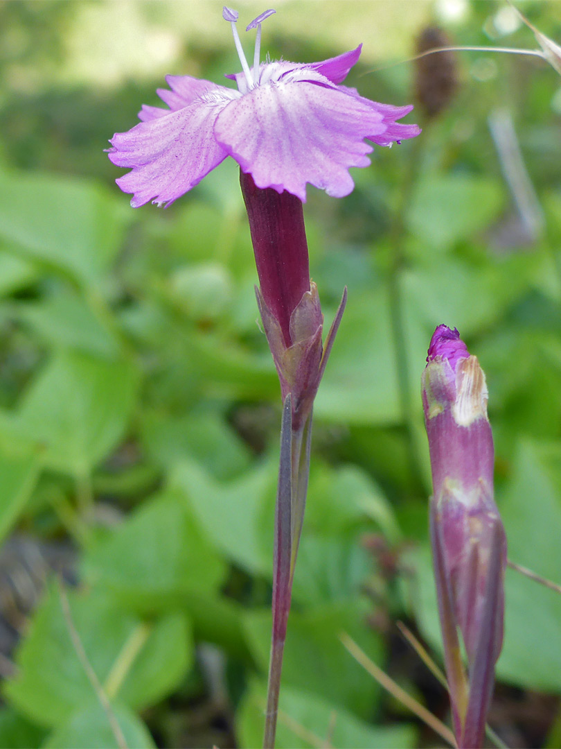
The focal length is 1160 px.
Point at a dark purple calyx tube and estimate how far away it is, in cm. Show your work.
Position in the image: (278, 250)
Edge pixels: (250, 175), (293, 340)
Size in the image = √((293 − 250)² + (340 − 175)²) = 171 px
Physical size ≈ 1.4 cm
Distance = focal length × physical size ÷ size in the image = 1160 × 1.4 ÷ 171 = 9.5 cm
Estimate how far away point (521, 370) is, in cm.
21.5
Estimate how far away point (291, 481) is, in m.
0.096
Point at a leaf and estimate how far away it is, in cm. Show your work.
Position in the image: (103, 647)
Edge pixels: (6, 683), (192, 641)
Size in the image = √((192 − 6)² + (683 − 641)²) = 191 px
Physical size ≈ 2.7 cm
Distance = focal length × physical size ÷ size in the image = 1160 × 2.7 ÷ 191 = 16.4 cm
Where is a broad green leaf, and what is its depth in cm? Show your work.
Position in the image: (156, 557)
Edge pixels: (84, 568), (212, 548)
Size in the image = √((212 − 84)² + (568 − 548)²) = 130 px
Physical size ≈ 2.0 cm
Distance = focal length × physical size ÷ size in the image = 1160 × 2.0 ÷ 130 = 17.8 cm
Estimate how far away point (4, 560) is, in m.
0.208
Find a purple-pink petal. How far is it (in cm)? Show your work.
Position in the image: (298, 136)
Edge pixels: (215, 130), (381, 133)
Size in the image = √((381 − 215)² + (133 − 130)²) = 166 px
Physical size ≈ 1.3 cm
Distance = focal length × physical size ÷ size in the image = 1160 × 1.3 ÷ 166 = 9.1 cm
